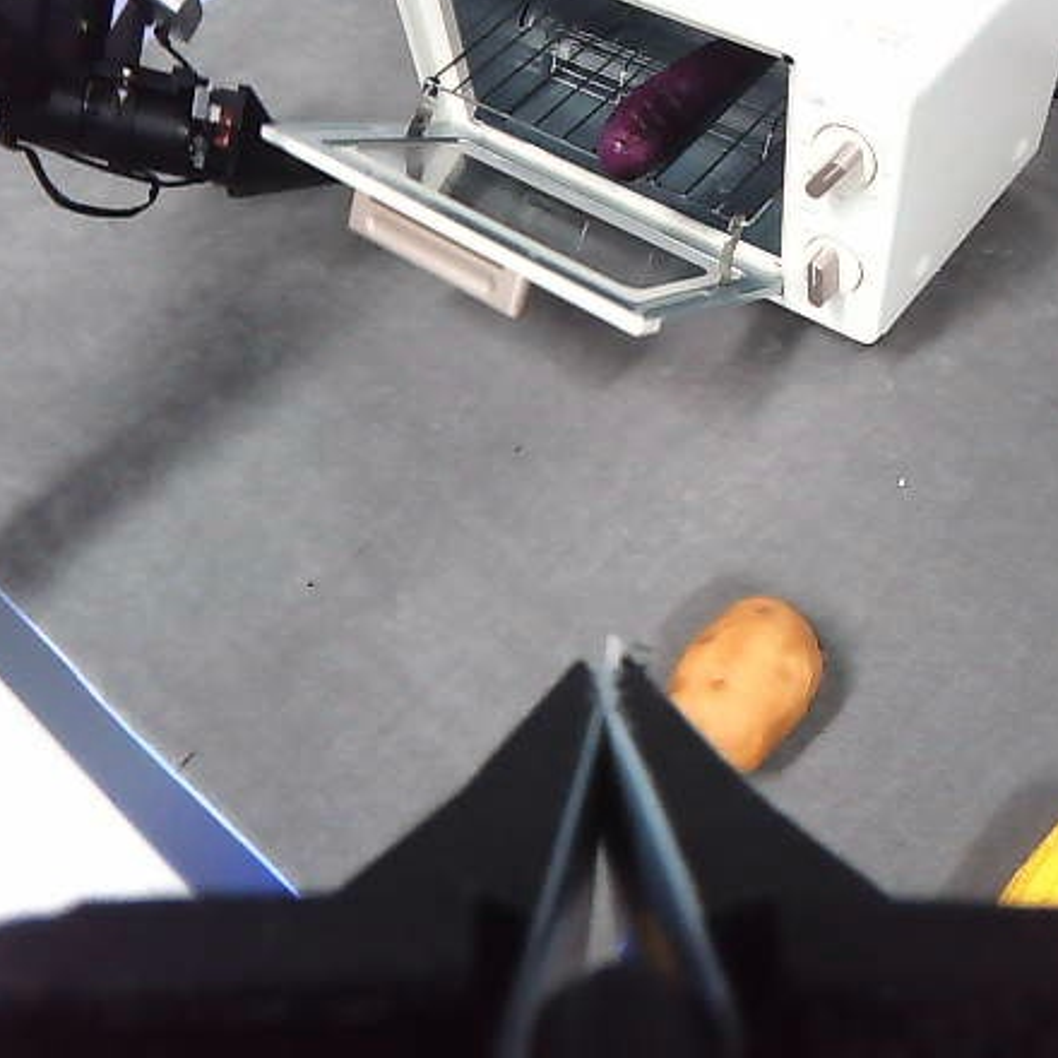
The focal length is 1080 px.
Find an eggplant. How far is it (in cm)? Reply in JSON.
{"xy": [679, 102], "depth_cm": 65.3}
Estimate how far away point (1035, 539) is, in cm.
58.6
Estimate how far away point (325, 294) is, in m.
0.74
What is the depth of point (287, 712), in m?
0.57
